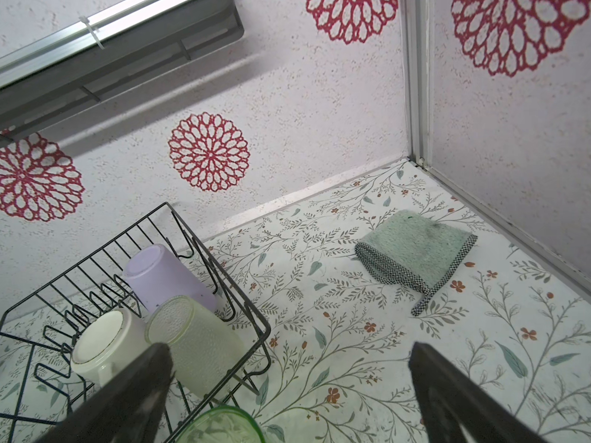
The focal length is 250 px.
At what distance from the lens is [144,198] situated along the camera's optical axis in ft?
1.90

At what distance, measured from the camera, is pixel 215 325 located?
292 mm

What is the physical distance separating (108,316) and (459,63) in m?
0.67

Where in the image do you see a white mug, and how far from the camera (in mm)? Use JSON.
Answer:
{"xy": [107, 343], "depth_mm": 319}

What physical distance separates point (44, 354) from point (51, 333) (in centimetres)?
5.7

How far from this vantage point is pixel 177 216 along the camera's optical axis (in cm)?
49.2

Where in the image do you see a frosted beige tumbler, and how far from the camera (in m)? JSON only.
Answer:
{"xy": [196, 337], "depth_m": 0.269}

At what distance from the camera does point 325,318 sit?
367 millimetres

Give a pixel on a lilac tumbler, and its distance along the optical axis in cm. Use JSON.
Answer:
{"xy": [165, 276], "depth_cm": 33.8}

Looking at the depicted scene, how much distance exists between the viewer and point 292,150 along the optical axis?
22.76 inches

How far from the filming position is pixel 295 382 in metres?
0.32

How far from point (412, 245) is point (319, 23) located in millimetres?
405

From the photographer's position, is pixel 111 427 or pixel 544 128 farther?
pixel 544 128

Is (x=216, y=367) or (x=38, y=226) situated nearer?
(x=216, y=367)

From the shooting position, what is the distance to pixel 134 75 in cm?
36.4

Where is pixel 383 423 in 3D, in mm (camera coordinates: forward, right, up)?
(264, 91, -196)

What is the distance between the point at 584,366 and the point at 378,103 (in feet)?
1.62

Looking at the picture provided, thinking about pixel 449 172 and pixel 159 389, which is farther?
pixel 449 172

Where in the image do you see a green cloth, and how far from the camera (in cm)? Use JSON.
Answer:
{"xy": [416, 250], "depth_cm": 37.9}

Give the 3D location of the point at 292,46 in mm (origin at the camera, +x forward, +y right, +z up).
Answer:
(466, -6, 310)

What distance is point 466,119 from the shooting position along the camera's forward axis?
0.45m
